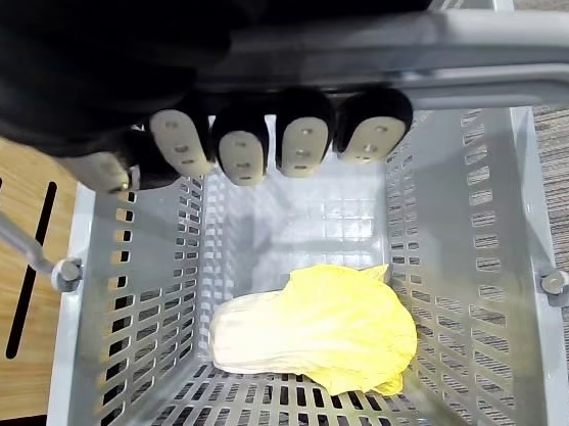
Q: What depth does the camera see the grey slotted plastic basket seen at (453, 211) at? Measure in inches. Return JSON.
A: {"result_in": 8.3}
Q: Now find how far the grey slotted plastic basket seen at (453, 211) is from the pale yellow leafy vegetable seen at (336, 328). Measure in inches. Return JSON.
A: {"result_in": 5.4}
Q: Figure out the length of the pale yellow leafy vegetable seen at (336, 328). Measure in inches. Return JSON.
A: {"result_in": 7.3}
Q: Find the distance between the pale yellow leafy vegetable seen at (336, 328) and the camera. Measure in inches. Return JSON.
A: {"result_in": 10.7}
